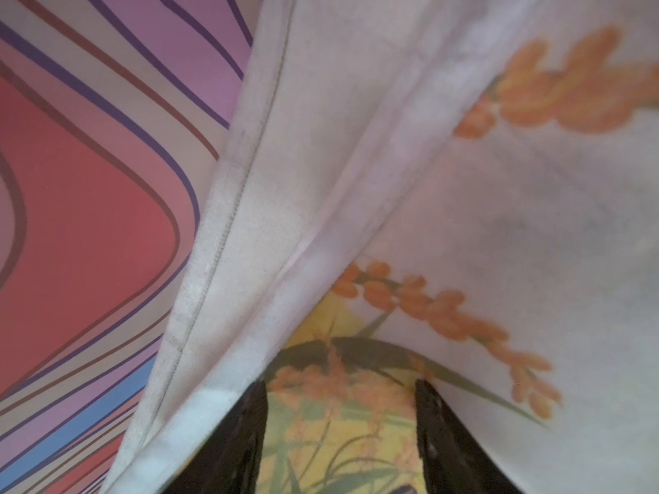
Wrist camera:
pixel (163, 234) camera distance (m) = 0.18
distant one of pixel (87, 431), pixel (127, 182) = pixel (87, 431)
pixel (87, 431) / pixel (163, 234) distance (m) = 0.15
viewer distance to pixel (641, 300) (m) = 0.07
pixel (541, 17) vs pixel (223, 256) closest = pixel (541, 17)
